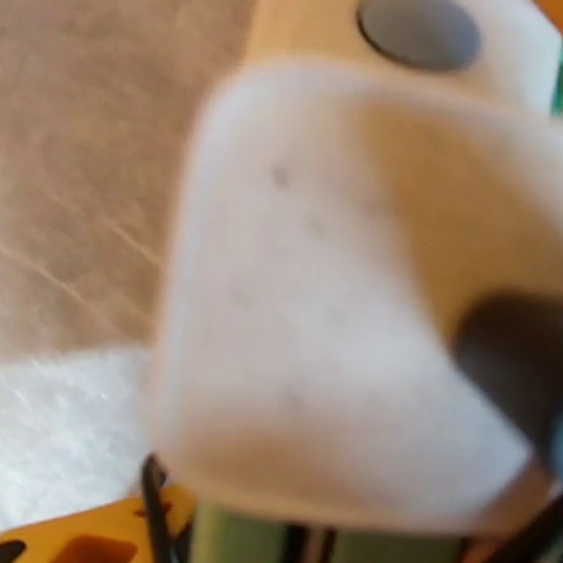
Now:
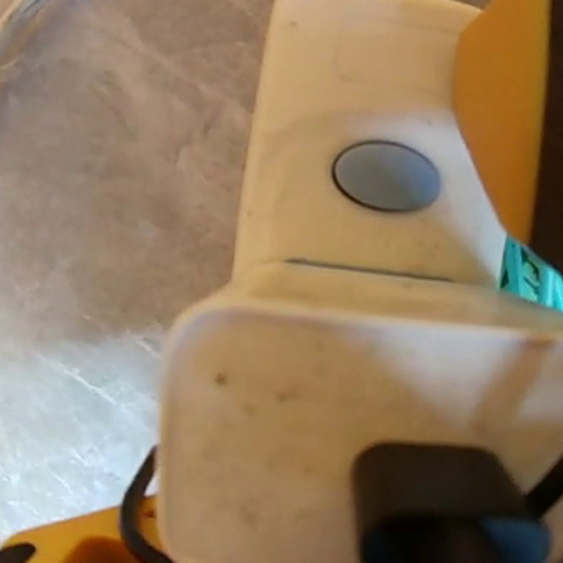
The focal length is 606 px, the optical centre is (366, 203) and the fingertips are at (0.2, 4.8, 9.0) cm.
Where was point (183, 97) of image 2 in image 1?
out of view
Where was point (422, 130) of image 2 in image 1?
out of view
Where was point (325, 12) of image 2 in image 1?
out of view
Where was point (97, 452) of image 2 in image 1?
[60, 361]
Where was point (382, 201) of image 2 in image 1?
[414, 54]
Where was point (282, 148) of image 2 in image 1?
out of view
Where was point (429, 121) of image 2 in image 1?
out of view
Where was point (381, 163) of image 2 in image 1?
[414, 11]
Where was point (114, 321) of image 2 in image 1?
[87, 203]
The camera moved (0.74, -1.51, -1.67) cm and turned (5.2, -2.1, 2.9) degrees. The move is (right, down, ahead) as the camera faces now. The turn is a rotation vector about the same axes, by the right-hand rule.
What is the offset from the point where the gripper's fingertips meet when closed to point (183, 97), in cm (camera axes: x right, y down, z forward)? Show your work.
In image 1: out of view, so can't triangulate
Estimated depth ≈ 13.2 cm
Right of the camera ≈ -4.2 cm
Down from the camera ≈ -2.4 cm
Offset = (right, down, depth) - fingertips = (-4.2, -2.4, 13.2) - (0.2, 4.8, 9.0) = (-4.4, -7.2, 4.2) cm
Would closing now pinch that exact spot? no
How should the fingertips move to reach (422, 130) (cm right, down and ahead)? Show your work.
In image 1: out of view, so can't triangulate
Estimated depth ≈ 9.8 cm
Right of the camera = (x - centre x) × depth / focal length = (422 - 366) × 9.8 / 606 = 0.9 cm
Down from the camera = (y - centre y) × depth / focal length = (130 - 203) × 9.8 / 606 = -1.2 cm
Offset = (right, down, depth) - fingertips = (0.9, -1.2, 9.8) - (0.2, 4.8, 9.0) = (0.7, -6.0, 0.8) cm
Would closing now pinch that exact spot? no
